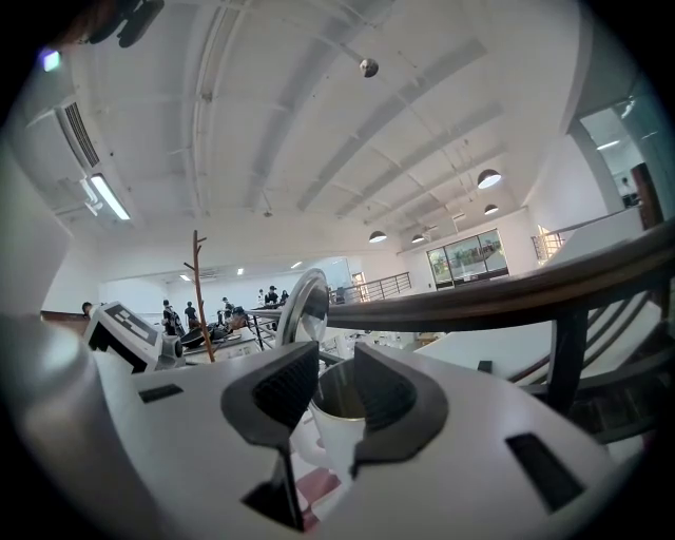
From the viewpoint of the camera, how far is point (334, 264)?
5.689m

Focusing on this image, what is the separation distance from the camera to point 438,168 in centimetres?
362.1

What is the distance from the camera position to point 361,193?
458.7cm

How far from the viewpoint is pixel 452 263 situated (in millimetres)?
5265

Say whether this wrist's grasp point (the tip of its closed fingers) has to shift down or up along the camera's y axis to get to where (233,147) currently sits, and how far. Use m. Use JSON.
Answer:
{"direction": "up", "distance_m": 2.088}

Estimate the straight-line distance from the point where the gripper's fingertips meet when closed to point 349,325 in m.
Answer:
0.403

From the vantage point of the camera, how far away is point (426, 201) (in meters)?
5.163

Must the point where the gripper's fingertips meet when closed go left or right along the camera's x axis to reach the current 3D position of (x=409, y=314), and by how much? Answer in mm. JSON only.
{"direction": "right", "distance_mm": 159}

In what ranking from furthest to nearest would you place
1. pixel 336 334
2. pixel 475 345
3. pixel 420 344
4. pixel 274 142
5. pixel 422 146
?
pixel 420 344 → pixel 336 334 → pixel 422 146 → pixel 274 142 → pixel 475 345

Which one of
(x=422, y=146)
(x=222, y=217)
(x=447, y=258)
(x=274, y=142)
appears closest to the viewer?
(x=274, y=142)

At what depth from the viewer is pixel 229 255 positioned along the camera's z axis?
11.665 ft

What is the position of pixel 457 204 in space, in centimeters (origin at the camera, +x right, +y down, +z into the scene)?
(441.0, -231.8, 490.5)

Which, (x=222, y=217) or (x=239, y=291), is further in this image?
(x=239, y=291)

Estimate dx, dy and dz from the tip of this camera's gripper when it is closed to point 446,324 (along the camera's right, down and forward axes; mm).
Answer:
(211, 57, 151)

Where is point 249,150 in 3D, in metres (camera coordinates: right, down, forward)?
(-1.589, -2.068, 2.245)

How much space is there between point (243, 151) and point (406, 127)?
3.146 metres

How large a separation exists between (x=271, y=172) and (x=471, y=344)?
417.8cm

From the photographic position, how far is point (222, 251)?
135.78 inches

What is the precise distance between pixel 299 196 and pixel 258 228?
1.418 meters

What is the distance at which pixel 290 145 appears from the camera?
231.0 centimetres

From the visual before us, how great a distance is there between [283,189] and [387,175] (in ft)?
9.121

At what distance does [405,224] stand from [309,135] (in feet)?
16.173

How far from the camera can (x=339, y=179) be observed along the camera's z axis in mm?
3837

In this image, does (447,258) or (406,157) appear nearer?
(406,157)

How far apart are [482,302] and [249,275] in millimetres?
5798

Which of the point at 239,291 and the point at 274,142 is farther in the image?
the point at 239,291

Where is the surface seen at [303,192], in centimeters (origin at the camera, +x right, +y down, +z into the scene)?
(-96.7, -201.7, 406.5)
